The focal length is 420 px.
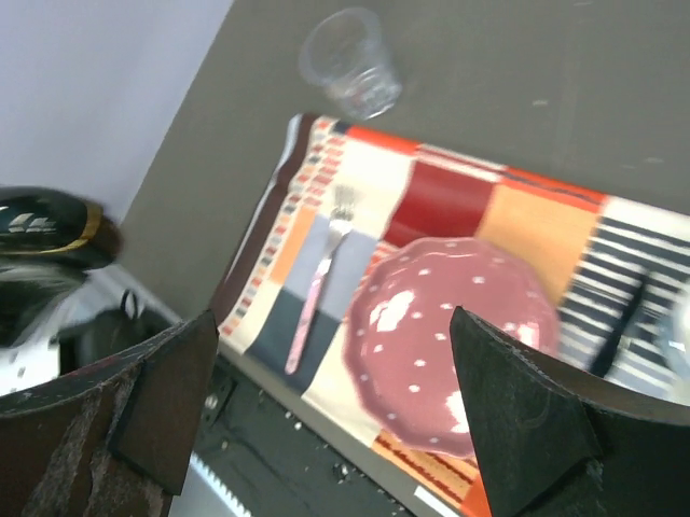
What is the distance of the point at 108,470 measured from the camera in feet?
0.255

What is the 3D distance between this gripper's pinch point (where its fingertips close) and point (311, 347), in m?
0.327

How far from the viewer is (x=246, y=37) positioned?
637 mm

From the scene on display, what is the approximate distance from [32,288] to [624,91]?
0.465m

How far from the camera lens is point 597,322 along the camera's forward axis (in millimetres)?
345

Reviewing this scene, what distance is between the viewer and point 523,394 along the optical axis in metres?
0.091

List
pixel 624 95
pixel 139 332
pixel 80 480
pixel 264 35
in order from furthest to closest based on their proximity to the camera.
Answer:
pixel 264 35, pixel 139 332, pixel 624 95, pixel 80 480

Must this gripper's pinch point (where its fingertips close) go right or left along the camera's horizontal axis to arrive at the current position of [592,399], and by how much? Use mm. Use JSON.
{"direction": "right", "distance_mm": 48}

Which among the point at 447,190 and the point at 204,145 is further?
the point at 204,145

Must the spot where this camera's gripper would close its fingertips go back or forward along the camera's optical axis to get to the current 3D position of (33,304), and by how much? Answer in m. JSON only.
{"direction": "forward", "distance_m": 0.036}

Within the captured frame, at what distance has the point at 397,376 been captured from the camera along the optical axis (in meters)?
0.406

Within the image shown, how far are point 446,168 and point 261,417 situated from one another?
1.109 feet

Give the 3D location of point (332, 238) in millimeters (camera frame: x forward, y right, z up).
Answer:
(482, -14, 27)

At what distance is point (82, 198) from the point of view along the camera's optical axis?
0.159 meters

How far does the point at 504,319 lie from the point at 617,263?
10.2 centimetres

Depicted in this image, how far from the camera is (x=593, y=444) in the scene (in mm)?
67

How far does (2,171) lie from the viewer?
1.890ft

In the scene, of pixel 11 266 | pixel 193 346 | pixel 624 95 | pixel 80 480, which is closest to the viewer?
pixel 80 480

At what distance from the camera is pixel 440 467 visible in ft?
1.229

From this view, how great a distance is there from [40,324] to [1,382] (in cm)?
27.2

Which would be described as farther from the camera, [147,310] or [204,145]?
[204,145]

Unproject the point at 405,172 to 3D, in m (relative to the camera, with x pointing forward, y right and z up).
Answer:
(0.452, 0.065, 0.095)

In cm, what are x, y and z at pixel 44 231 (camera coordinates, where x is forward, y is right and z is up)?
(14.9, -10.7, 1.1)

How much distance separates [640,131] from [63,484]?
1.480 ft

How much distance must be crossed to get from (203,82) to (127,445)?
0.684m

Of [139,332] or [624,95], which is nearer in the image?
[624,95]

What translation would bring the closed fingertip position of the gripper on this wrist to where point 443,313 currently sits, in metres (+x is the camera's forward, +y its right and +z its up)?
(0.249, 0.097, -0.029)
